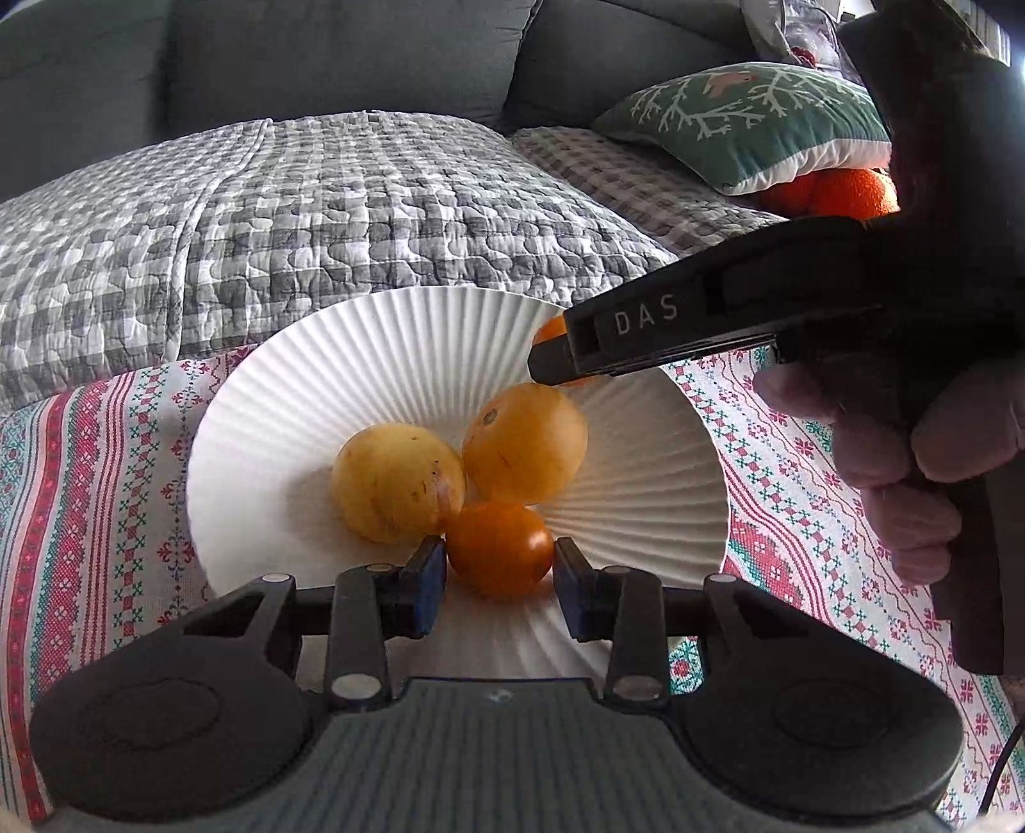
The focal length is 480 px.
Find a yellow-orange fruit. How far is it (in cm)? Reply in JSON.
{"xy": [526, 443], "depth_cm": 17.3}
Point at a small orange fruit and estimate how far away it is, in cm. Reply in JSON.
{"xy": [500, 545], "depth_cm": 14.0}
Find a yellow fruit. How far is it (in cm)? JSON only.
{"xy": [398, 481], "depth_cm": 15.6}
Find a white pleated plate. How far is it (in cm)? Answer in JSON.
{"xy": [270, 449], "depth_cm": 17.6}
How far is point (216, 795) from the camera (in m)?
0.035
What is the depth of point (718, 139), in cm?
36.7
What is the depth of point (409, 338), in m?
0.232
